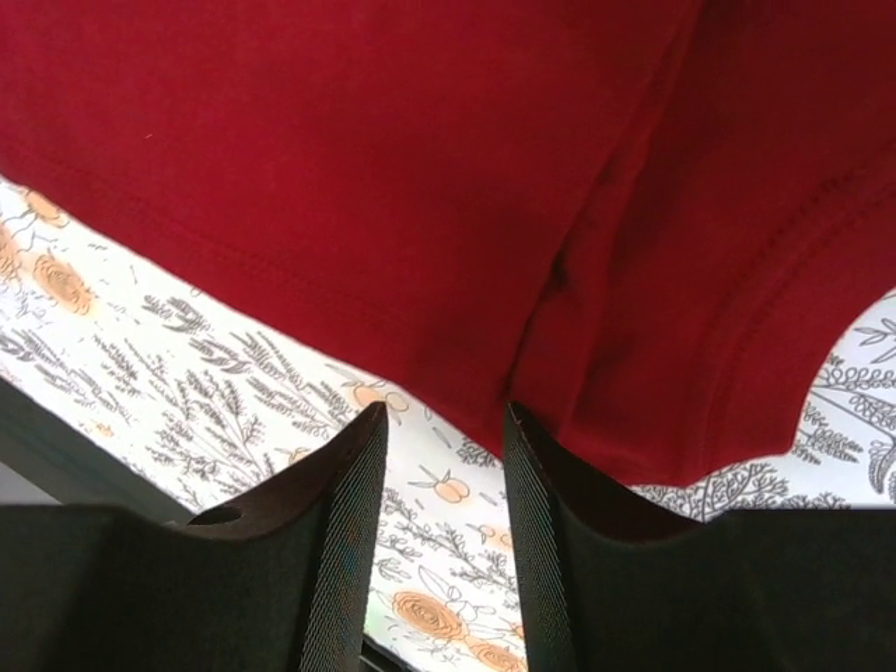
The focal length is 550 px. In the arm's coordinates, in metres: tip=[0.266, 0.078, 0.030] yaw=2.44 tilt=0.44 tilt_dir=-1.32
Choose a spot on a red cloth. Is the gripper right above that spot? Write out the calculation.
Red cloth: at (605, 213)
Where the gripper would land: (458, 387)
Offset right in the picture ≈ 0.033 m
Offset up in the picture ≈ 0.058 m
Picture right, in the arm's axes = (cos(yaw), sin(yaw)) = (cos(2.44), sin(2.44)) = (-0.764, 0.645)
Picture up, in the arm's axes = (-sin(yaw), cos(yaw)) = (-0.645, -0.764)
Move = offset right * picture right + offset up * picture up = 0.033 * (-0.764, 0.645) + 0.058 * (-0.645, -0.764) = (-0.063, -0.023) m
New position = tip + move = (0.266, 0.078) + (-0.063, -0.023) = (0.203, 0.055) m
Length of the move = sqrt((-0.063)^2 + (-0.023)^2) = 0.067 m
Lined up (within 0.02 m)? 0.067 >= 0.02, so no
